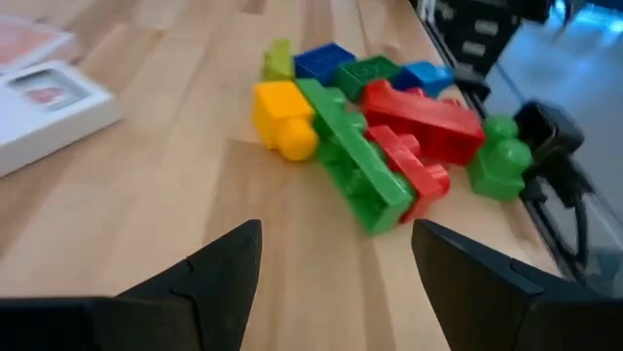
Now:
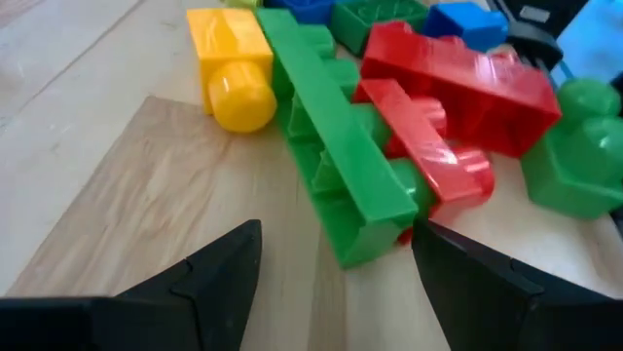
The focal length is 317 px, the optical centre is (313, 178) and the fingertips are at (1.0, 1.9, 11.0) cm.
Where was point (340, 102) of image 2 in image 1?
[360, 141]
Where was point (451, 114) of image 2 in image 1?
[422, 142]
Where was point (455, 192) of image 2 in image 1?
[428, 190]
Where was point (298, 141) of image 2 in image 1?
[332, 163]
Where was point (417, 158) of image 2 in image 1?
[404, 171]
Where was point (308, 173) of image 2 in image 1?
[341, 182]
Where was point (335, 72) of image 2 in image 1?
[352, 120]
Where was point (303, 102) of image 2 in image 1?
[341, 141]
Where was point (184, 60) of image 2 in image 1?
[240, 113]
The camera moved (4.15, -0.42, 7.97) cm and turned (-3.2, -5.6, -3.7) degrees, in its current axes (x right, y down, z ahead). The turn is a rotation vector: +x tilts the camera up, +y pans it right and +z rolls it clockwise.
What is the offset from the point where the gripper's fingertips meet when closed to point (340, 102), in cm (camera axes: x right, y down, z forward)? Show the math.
Same point in image 1: (360, 141)
Lens distortion: small
With the camera's turn undone = (360, 141) rotated by (3.2, 5.6, 3.7) degrees = (396, 126)
Parallax in x = 396 - 340 = 56 px
Pixels from centre = 396 - 313 = 83 px
Depth = (focal length * move right - pixels from centre * move ahead) / parallax = (317 * 4.15 - 83 * 7.97) / 56 = (1315.55 - 661.51) / 56 = 654.04 / 56 = 11.7 cm
Right of the camera = (x - centre x) * depth / focal length = (340 - 313) * 11.7 / 317 = 1.0 cm
Down from the camera = (y - centre y) * depth / focal length = (102 - 178) * 11.7 / 317 = -2.8 cm
Offset = (right, down, depth) - fingertips = (1.0, -2.8, 11.7) - (1.0, 1.9, 11.0) = (0.0, -4.7, 0.7) cm
Would the fingertips close on that exact spot? no
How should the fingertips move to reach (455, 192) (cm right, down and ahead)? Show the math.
Same point in image 1: (428, 190)
Lens distortion: small, but there's too little parallax to triangulate reliably
Depth ~ 10.3 cm
Right of the camera = (x - centre x) * depth / focal length = (455 - 313) * 10.3 / 317 = 4.6 cm
Down from the camera = (y - centre y) * depth / focal length = (192 - 178) * 10.3 / 317 = 0.5 cm
Offset = (right, down, depth) - fingertips = (4.6, 0.5, 10.3) - (1.0, 1.9, 11.0) = (3.6, -1.4, -0.7) cm
Would the fingertips close on that exact spot? maybe
